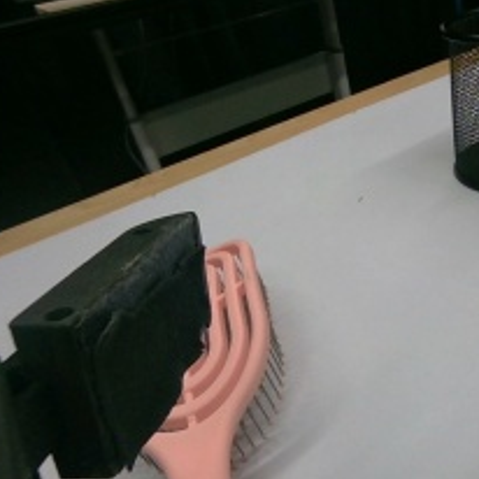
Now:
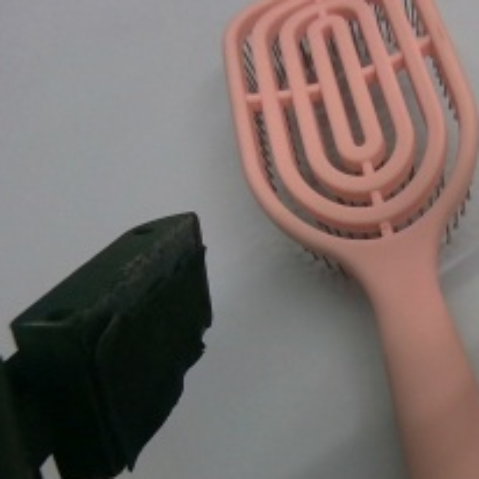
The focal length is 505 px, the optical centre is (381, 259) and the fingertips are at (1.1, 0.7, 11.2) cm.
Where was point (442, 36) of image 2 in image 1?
[250, 280]
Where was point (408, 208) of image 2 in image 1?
[210, 402]
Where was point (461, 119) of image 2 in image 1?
[252, 333]
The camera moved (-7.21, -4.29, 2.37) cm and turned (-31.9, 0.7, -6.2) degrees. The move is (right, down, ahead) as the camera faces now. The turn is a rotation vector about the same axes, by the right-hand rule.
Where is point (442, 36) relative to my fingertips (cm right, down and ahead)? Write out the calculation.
Match in image 1: (250, 280)
Lens distortion: small
Without the rotation = (250, 280) rotated by (31.9, -0.7, 6.2) degrees = (237, -45)
Parallax in x = 237 − 442 = -205 px
Pixels from centre = 237 − 381 = -144 px
Depth = (focal length × move right − pixels from centre × move ahead) ÷ parallax = (505 × (-7.21) − (-144) × 2.37) ÷ (-205) = (-3641.05 − (-341.28)) ÷ (-205) = -3299.77 ÷ (-205) = 16.1 cm
Right of the camera = (x − centre x) × depth ÷ focal length = (442 − 381) × 16.1 ÷ 505 = 1.9 cm
Down from the camera = (y − centre y) × depth ÷ focal length = (36 − 259) × 16.1 ÷ 505 = -7.1 cm
From the fingertips = (right, down, depth) − fingertips = (1.9, -7.1, 16.1) − (1.1, 0.7, 11.2) = (0.8, -7.8, 4.9) cm
Would the fingertips close on that exact spot? no
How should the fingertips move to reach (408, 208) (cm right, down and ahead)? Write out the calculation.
Match in image 1: (210, 402)
Lens distortion: small
Without the rotation = (210, 402) rotated by (31.9, -0.7, 6.2) degrees = (202, 93)
Parallax in x = 202 − 408 = -206 px
Pixels from centre = 202 − 381 = -179 px
Depth = (focal length × move right − pixels from centre × move ahead) ÷ parallax = (505 × (-7.21) − (-179) × 2.37) ÷ (-206) = (-3641.05 − (-424.23)) ÷ (-206) = -3216.82 ÷ (-206) = 15.6 cm
Right of the camera = (x − centre x) × depth ÷ focal length = (408 − 381) × 15.6 ÷ 505 = 0.8 cm
Down from the camera = (y − centre y) × depth ÷ focal length = (208 − 259) × 15.6 ÷ 505 = -1.6 cm
From the fingertips = (right, down, depth) − fingertips = (0.8, -1.6, 15.6) − (1.1, 0.7, 11.2) = (-0.3, -2.3, 4.4) cm
Would the fingertips close on that exact spot? no
